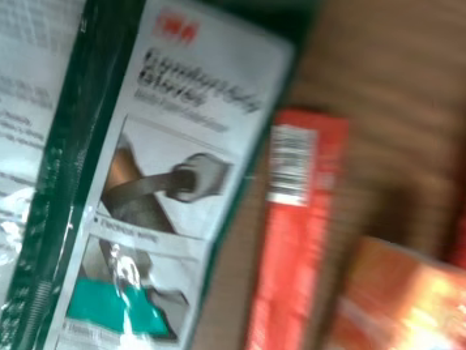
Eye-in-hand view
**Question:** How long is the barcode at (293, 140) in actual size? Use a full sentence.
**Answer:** In real life, the barcode at (293, 140) is about 1.3 inches long.

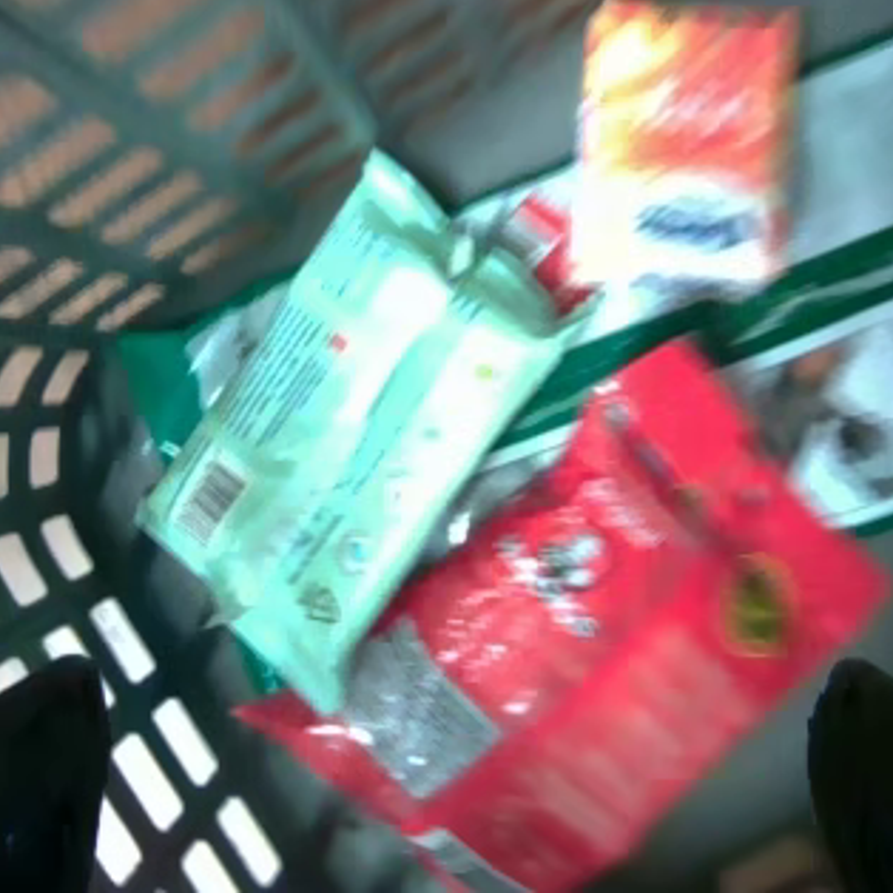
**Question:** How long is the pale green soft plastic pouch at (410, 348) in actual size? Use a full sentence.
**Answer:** In real life, the pale green soft plastic pouch at (410, 348) is about 4.7 inches long.

